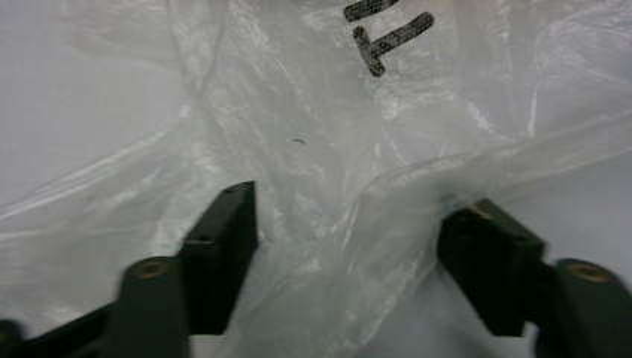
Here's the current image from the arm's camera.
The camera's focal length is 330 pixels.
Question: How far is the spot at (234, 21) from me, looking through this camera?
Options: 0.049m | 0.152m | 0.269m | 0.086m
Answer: 0.152m

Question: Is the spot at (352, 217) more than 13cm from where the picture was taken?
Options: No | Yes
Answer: No

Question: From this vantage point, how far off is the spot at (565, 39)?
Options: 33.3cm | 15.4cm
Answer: 15.4cm

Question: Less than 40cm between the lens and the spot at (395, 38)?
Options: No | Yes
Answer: Yes

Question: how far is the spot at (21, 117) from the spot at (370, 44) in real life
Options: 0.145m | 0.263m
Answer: 0.145m

